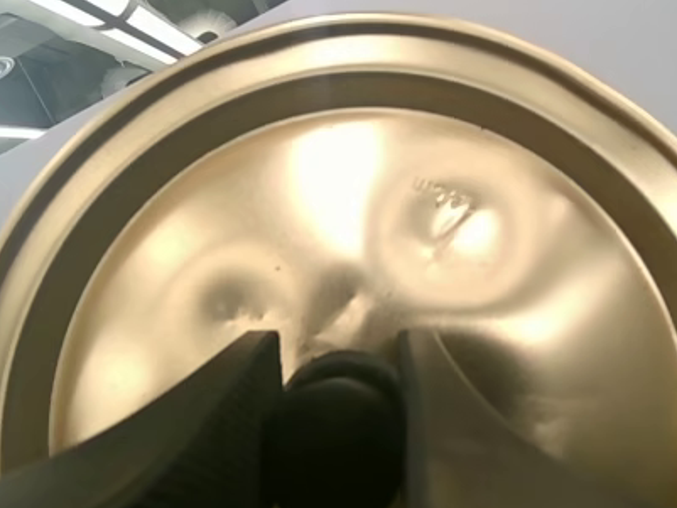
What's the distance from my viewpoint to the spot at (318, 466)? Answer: 4.6 inches
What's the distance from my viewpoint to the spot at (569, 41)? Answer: 12.6 inches
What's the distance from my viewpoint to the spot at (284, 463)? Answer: 4.7 inches
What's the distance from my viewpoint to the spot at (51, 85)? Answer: 70.3 inches
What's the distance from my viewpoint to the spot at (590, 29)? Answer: 12.6 inches
